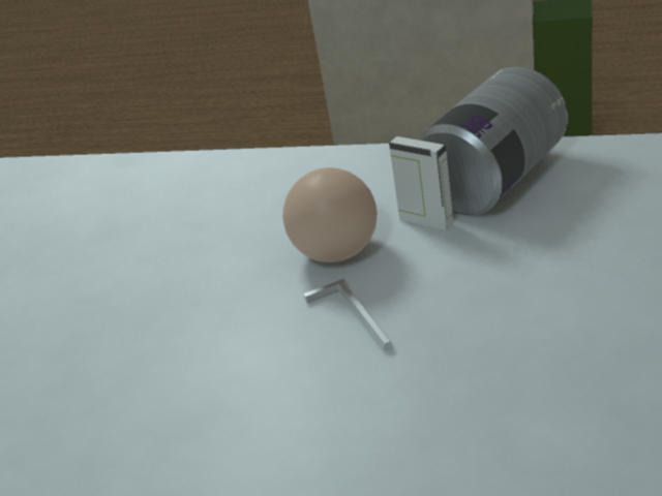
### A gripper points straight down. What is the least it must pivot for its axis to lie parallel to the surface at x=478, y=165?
around 0 deg

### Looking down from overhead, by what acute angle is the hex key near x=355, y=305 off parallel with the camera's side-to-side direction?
around 67 deg

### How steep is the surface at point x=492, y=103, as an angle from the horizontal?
around 14 deg

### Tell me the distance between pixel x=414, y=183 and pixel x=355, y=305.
around 11 cm

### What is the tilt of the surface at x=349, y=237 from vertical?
around 1 deg

